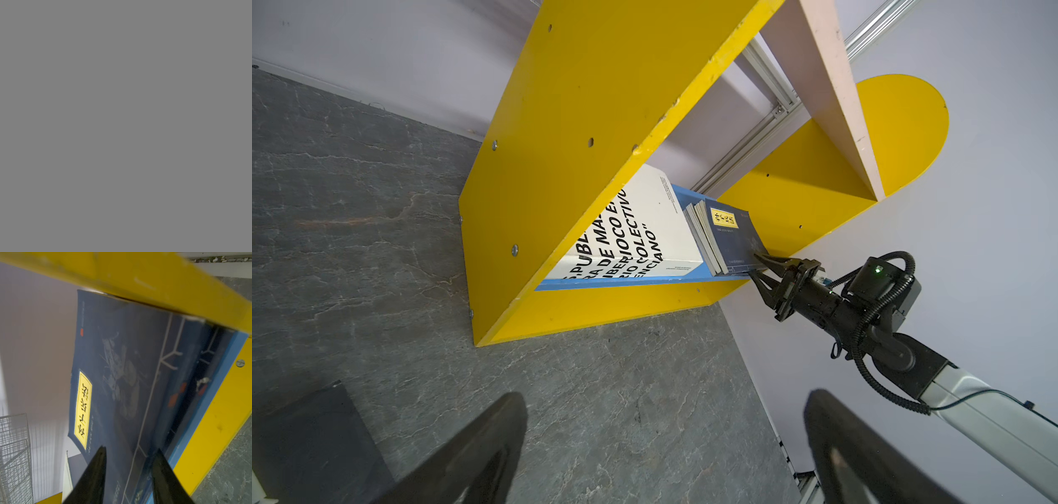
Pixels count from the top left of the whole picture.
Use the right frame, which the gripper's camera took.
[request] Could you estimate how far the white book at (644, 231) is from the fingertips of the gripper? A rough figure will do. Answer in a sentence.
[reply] I'd put it at 25 centimetres.
